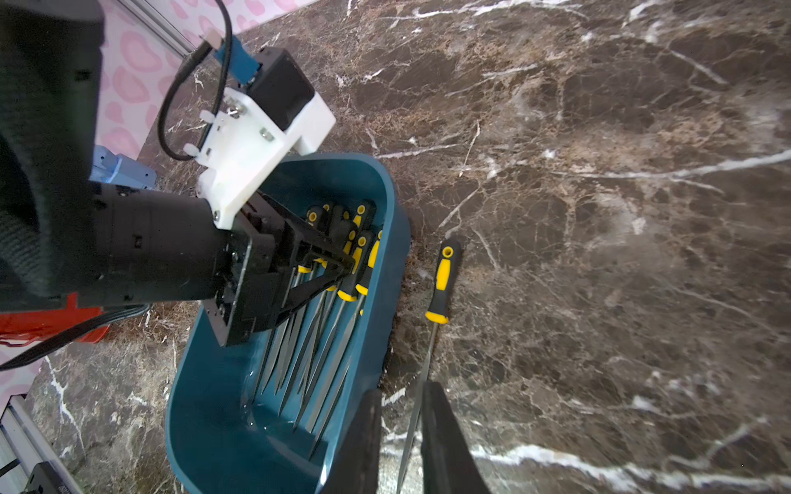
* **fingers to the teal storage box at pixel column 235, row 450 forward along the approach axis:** 6.9 cm
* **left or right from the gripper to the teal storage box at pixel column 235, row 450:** Left
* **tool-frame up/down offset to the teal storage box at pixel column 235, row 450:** Down 15.1 cm
